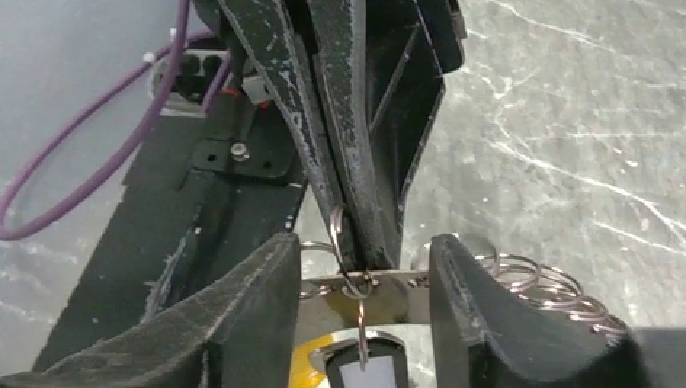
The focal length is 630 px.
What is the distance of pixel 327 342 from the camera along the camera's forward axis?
173mm

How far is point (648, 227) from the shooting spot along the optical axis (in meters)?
0.38

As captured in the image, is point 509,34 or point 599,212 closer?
point 599,212

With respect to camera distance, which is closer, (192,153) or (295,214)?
(295,214)

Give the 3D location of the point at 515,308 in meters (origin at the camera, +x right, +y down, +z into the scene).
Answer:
(0.026, 0.017, 0.095)

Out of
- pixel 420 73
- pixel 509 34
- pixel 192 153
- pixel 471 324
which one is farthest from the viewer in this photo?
pixel 509 34

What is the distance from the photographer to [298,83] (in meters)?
0.16

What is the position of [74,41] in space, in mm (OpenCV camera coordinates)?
(-226, -129, 545)

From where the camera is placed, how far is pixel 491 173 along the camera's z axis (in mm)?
414

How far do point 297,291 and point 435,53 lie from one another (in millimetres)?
97

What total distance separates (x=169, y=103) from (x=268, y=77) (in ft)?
1.11

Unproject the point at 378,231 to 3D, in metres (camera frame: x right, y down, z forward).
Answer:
(0.009, 0.009, 0.155)

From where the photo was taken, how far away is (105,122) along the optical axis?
479 mm

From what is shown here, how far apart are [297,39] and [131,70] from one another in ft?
1.28

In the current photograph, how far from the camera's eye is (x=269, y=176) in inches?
16.70

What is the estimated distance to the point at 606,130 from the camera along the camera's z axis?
423 millimetres

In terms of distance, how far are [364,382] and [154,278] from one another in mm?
251

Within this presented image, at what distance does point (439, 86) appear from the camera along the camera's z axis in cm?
20.2

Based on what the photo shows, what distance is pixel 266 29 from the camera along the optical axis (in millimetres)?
160

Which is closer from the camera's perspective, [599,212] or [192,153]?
[599,212]

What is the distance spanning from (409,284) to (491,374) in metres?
0.09

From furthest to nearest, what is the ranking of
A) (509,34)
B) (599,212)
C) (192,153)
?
(509,34) → (192,153) → (599,212)

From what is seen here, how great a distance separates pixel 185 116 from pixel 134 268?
126 millimetres
